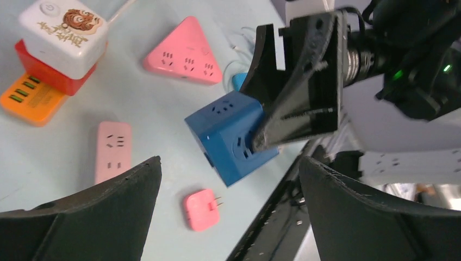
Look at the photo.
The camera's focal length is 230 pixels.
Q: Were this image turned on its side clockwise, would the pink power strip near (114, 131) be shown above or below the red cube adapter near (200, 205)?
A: above
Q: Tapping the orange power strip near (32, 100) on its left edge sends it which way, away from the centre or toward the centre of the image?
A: toward the centre
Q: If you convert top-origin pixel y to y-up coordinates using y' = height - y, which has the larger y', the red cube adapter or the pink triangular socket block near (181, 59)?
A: the pink triangular socket block
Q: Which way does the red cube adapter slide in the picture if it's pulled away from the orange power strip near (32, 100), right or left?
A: right
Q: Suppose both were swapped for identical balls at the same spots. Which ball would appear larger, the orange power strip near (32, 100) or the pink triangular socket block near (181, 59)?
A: the orange power strip
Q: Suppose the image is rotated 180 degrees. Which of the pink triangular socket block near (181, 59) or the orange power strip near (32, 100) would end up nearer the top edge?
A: the orange power strip
